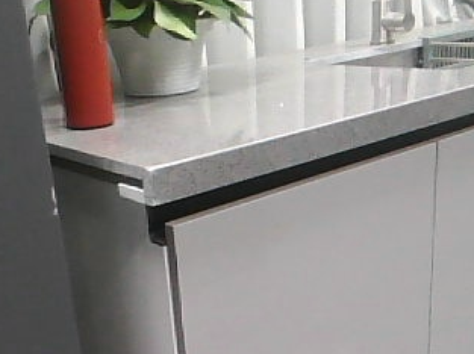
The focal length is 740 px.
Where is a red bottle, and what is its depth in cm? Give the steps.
Position in the image: (77, 35)
Edges: (53, 38), (106, 31)
Apparent size = √((106 − 53)² + (38 − 31)²) = 53 px
True size ≈ 6.7 cm
Depth = focal length × true size ÷ apparent size = 740 × 6.7 ÷ 53 = 93.5 cm
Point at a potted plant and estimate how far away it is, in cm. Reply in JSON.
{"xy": [155, 0], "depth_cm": 104.0}
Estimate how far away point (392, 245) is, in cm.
104.1
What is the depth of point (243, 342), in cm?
91.9
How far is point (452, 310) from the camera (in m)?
1.187
